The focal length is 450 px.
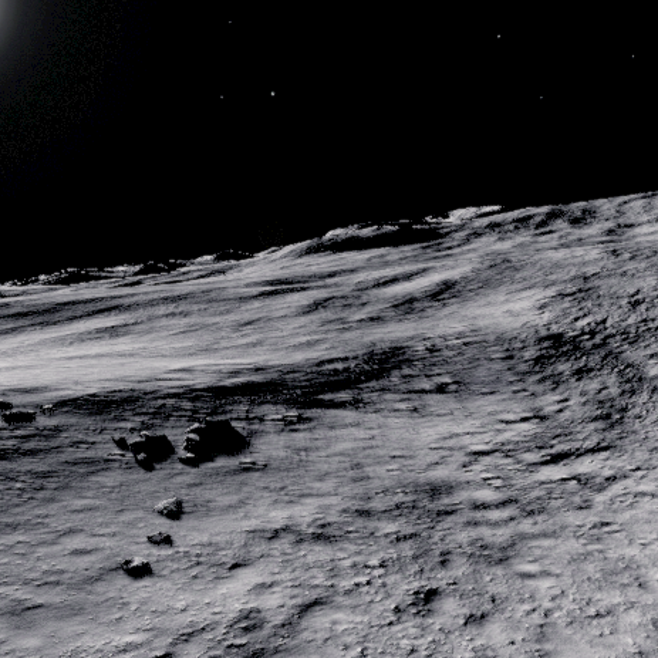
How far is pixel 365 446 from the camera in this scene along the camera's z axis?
62.3ft

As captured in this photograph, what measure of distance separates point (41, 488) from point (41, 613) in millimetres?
5931

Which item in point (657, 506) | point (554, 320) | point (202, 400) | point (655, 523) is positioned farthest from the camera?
point (554, 320)

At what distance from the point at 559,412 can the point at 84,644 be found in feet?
70.1

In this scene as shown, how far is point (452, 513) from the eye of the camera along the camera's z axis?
1329 centimetres

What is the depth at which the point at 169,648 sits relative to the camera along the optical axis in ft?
25.9

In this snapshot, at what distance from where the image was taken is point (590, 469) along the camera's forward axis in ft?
53.5

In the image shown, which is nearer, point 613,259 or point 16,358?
point 16,358

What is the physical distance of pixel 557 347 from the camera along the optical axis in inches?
1310

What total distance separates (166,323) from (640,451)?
60353 mm

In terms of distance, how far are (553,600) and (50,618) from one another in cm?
923

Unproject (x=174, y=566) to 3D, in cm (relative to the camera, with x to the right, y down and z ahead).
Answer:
(-323, 501, 1033)

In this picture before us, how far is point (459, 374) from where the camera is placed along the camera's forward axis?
29666 millimetres

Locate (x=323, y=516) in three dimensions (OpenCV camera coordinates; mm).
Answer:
(-95, 5153, 12997)

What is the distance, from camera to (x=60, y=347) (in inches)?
2114

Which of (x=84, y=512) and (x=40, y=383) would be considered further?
(x=40, y=383)

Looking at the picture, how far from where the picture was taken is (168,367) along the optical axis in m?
32.8

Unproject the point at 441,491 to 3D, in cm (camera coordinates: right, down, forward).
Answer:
(370, 523, 1487)

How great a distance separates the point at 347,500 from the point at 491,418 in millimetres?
11265

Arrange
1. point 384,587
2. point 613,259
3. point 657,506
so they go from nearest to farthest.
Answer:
point 384,587 < point 657,506 < point 613,259

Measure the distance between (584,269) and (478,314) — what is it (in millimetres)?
25929

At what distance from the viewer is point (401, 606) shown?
9005 mm

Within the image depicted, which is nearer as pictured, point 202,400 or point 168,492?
point 168,492
